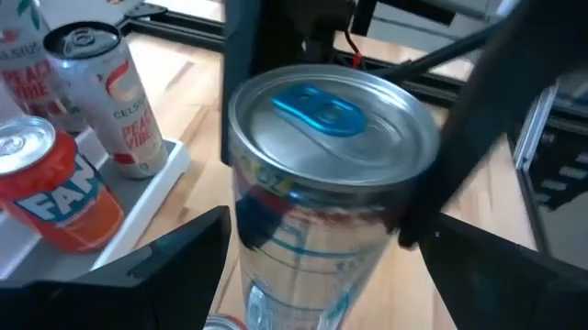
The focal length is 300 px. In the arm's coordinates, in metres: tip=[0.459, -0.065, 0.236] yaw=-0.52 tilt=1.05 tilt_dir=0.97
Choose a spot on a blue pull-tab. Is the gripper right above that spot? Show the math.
Blue pull-tab: pixel (333, 115)
Going straight down, the gripper lands at: (324, 219)
Error right in the image: about -0.008 m, ignoring height (the point only appears right of the landing spot because of the viewpoint)
Error up in the image: about 0.001 m
Image right, in the arm's axes = (cos(yaw), sin(yaw)) = (cos(-0.52), sin(-0.52)) = (0.868, -0.497)
Image up, in the arm's axes = (-sin(yaw), cos(yaw)) = (0.497, 0.868)
Move = error right * image right + error up * image up = -0.008 * (0.868, -0.497) + 0.001 * (0.497, 0.868) = (-0.006, 0.005) m
New position = tip + move = (0.459, -0.065) + (-0.006, 0.005) = (0.453, -0.060) m
Length of the move = sqrt((-0.006)^2 + 0.005^2) = 0.008 m
Lined up (within 0.02 m)? 0.008 < 0.02, so yes
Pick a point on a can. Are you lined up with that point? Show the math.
Can: pixel (90, 58)
Going straight down, the gripper lands at: (324, 219)
Error right in the image: about -0.161 m
Error up in the image: about 0.148 m
Image right, in the arm's axes = (cos(yaw), sin(yaw)) = (cos(-0.52), sin(-0.52)) = (0.868, -0.497)
Image up, in the arm's axes = (-sin(yaw), cos(yaw)) = (0.497, 0.868)
Move = error right * image right + error up * image up = -0.161 * (0.868, -0.497) + 0.148 * (0.497, 0.868) = (-0.066, 0.208) m
New position = tip + move = (0.459, -0.065) + (-0.066, 0.208) = (0.393, 0.143) m
Length of the move = sqrt((-0.066)^2 + 0.208^2) = 0.218 m
Lined up (within 0.02 m)? 0.218 >= 0.02, so no
